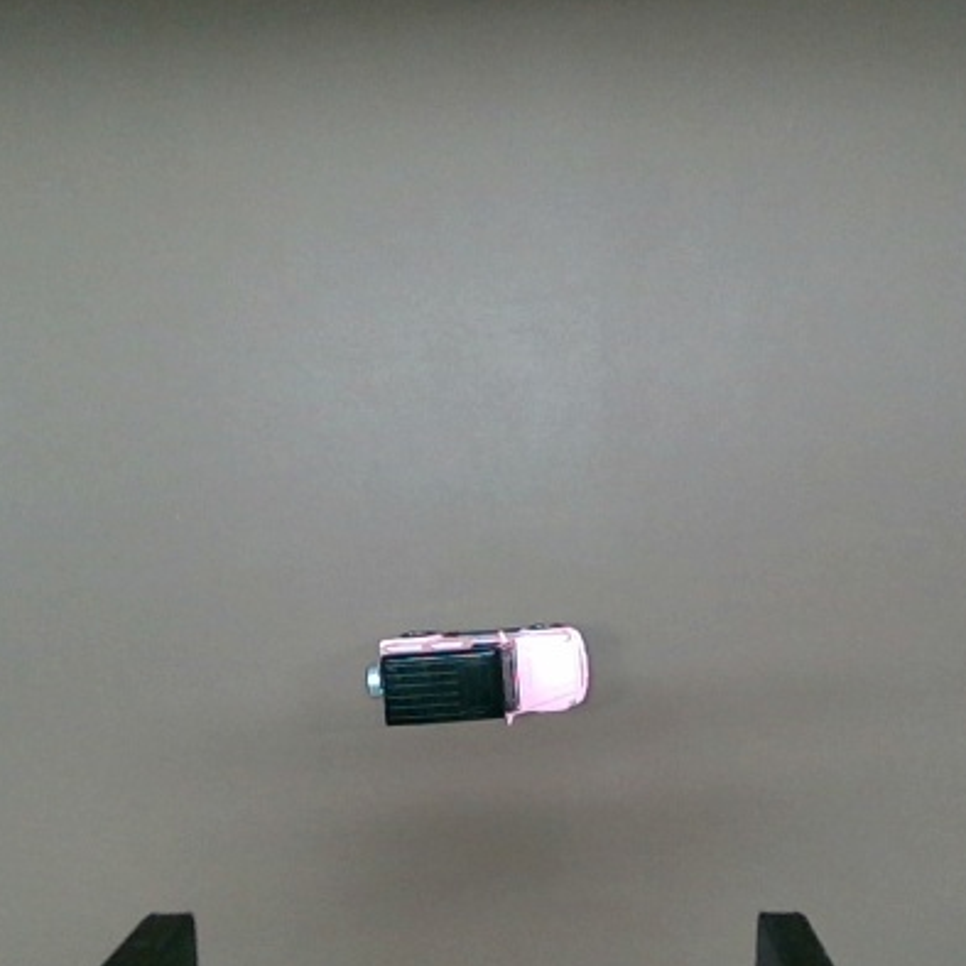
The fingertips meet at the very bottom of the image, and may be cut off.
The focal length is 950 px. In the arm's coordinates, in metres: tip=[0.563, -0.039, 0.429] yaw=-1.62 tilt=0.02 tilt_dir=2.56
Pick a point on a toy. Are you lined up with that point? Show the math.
Toy: pixel (474, 675)
Going straight down, the gripper lands at: (531, 595)
Error right in the image: about -0.034 m
Error up in the image: about -0.041 m
Image right, in the arm's axes = (cos(yaw), sin(yaw)) = (cos(-1.62), sin(-1.62)) = (-0.049, -0.999)
Image up, in the arm's axes = (-sin(yaw), cos(yaw)) = (0.999, -0.049)
Move = error right * image right + error up * image up = -0.034 * (-0.049, -0.999) + (-0.041) * (0.999, -0.049) = (-0.039, 0.036) m
Target = tip + move = (0.563, -0.039) + (-0.039, 0.036) = (0.524, -0.003) m
Distance to move = sqrt((-0.039)^2 + 0.036^2) = 0.053 m
Lined up (within 0.02 m)? 0.053 >= 0.02, so no
